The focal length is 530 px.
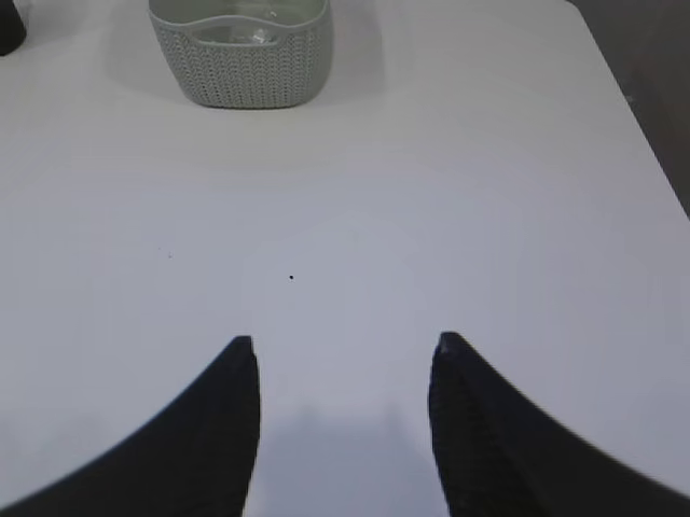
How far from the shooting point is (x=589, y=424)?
33.3 cm

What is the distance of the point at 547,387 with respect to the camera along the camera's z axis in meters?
0.346

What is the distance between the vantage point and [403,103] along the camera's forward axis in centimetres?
51.3

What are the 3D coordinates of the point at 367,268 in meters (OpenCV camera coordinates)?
(0.015, 0.023, 0.396)

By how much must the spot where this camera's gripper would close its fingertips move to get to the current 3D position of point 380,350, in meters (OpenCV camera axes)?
(0.023, 0.051, 0.235)

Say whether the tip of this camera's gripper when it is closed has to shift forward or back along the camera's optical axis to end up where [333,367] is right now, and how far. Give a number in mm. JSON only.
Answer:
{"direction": "forward", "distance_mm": 226}

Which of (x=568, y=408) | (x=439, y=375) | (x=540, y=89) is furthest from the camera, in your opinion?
(x=540, y=89)

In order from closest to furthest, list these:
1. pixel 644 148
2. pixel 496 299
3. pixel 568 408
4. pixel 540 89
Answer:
pixel 568 408 → pixel 496 299 → pixel 644 148 → pixel 540 89

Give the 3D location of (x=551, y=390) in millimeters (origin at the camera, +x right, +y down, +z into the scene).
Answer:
(132, 99, 345)

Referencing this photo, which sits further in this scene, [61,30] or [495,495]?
[61,30]

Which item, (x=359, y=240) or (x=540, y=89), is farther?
(x=540, y=89)

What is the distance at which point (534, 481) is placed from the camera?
6.6 centimetres

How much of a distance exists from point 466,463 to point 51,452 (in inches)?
11.85

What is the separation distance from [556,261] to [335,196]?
0.180 metres

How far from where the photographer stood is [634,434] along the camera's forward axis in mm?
330

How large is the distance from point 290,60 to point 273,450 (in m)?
0.311

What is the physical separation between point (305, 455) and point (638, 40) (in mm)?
721

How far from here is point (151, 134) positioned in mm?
472

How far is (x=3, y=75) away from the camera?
512mm

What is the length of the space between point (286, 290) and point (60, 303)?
0.505 feet

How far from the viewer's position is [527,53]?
0.572 meters

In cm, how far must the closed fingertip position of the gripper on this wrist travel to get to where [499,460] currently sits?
5.2

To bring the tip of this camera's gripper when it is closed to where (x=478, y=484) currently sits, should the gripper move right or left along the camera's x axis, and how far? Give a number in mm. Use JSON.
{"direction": "right", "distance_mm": 22}

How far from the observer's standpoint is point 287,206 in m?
0.428

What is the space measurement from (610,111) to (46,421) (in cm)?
53.3

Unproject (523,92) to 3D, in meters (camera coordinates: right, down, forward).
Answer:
(0.176, -0.146, 0.531)
